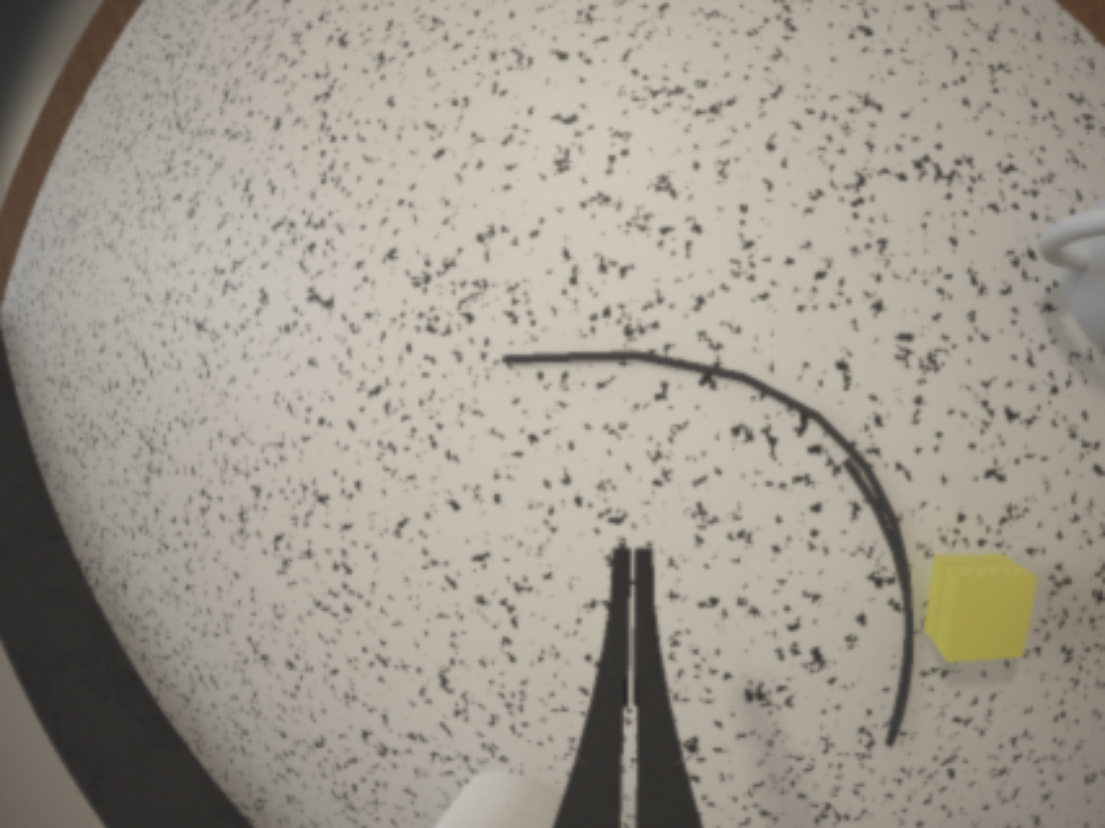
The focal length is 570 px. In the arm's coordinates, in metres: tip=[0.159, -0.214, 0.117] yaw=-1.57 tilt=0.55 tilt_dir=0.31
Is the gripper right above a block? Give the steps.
Block: pixel (979, 606)
Where the gripper would land: (675, 498)
Gap right in the picture ~ 0.135 m
Gap up in the picture ~ -0.036 m
Picture right, in the arm's axes = (cos(yaw), sin(yaw)) = (cos(-1.57), sin(-1.57)) = (0.001, -1.000)
Picture up, in the arm's axes = (-sin(yaw), cos(yaw)) = (1.000, 0.001)
Move = gap right * picture right + gap up * picture up = 0.135 * (0.001, -1.000) + (-0.036) * (1.000, 0.001) = (-0.036, -0.135) m
Target = tip + move = (0.159, -0.214) + (-0.036, -0.135) = (0.123, -0.349) m
Length of the move = sqrt((-0.036)**2 + (-0.135)**2) = 0.140 m
Lined up (within 0.02 m)? 0.140 >= 0.02, so no
